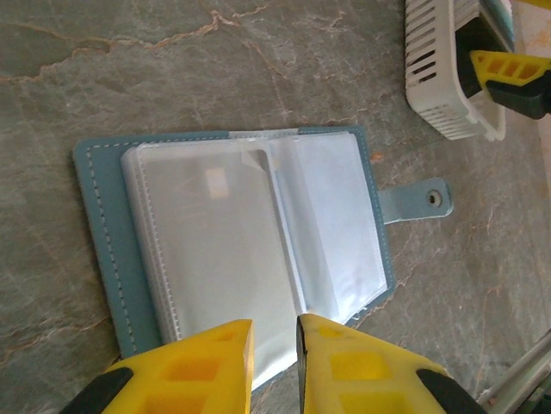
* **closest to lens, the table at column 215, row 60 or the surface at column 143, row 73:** the surface at column 143, row 73
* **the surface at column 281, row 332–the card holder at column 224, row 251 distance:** 0.043m
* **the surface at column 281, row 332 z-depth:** 0.136m
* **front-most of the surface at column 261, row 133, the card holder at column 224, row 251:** the card holder at column 224, row 251
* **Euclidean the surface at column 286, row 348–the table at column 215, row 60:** 0.125m
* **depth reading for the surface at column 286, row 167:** 0.151m
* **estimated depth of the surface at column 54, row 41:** 0.107m
